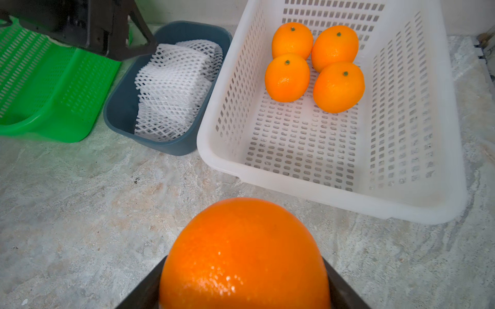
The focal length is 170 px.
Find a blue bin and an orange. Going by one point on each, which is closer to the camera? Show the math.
Blue bin: at (121, 108), depth: about 29.5 cm
Orange: at (245, 259), depth: about 6.3 cm
Compare the depths: 6.3 < 29.5
Closer to the camera: orange
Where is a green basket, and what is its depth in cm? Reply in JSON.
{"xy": [47, 104], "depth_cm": 25.7}
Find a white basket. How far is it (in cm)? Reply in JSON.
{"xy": [382, 150], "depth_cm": 25.4}
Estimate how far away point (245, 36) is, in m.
0.260
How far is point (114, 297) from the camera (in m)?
0.252
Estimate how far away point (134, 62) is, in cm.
31.6
